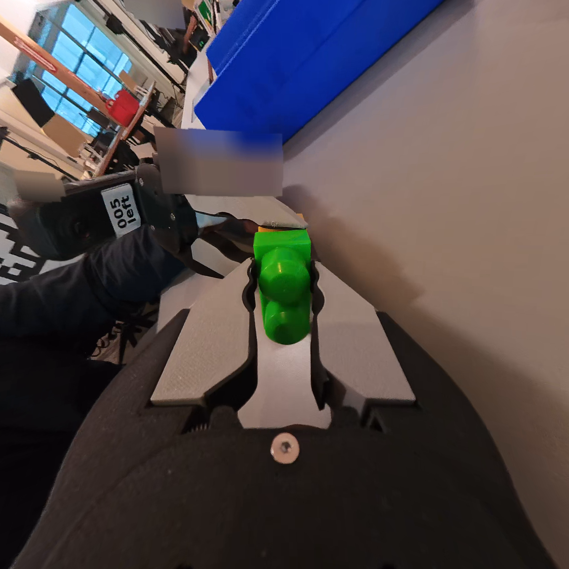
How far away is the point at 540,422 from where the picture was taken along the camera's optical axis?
95 millimetres

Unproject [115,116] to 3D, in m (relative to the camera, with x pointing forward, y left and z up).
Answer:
(3.216, 2.274, 2.270)

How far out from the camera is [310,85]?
0.860 ft

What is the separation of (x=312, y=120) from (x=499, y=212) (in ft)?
0.802

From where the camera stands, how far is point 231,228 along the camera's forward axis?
0.727ft

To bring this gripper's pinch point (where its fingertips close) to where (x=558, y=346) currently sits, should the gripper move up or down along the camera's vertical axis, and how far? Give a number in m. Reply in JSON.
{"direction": "down", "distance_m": 0.041}

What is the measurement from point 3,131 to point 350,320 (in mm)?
2343

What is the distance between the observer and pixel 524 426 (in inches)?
3.84

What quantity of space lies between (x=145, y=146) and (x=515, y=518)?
4343mm

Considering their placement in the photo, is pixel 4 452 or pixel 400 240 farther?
pixel 4 452

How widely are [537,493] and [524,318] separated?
6.8 cm

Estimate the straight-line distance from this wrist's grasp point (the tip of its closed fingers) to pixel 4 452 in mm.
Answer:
388

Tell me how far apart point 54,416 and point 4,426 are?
42mm

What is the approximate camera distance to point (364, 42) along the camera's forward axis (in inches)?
9.40

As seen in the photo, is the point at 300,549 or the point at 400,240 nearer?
the point at 300,549

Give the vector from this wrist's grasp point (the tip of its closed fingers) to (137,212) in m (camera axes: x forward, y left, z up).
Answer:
(0.062, 0.132, 0.050)

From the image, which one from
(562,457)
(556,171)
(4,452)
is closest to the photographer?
(562,457)

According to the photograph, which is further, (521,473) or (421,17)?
(421,17)

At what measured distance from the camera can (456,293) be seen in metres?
0.130

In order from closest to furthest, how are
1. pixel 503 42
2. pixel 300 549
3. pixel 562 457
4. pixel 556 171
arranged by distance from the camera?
pixel 300 549
pixel 562 457
pixel 556 171
pixel 503 42

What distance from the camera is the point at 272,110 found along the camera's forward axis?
0.276m

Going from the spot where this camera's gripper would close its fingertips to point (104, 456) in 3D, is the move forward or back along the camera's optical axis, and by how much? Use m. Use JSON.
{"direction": "back", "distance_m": 0.101}

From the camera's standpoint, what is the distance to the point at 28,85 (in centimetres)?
166.4

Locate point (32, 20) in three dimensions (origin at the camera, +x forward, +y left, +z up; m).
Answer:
(3.604, 3.805, 3.993)

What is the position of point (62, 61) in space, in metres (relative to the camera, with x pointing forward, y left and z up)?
(4.096, 3.811, 3.831)

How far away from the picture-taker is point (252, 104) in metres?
0.267

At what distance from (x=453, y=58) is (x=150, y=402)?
304 mm
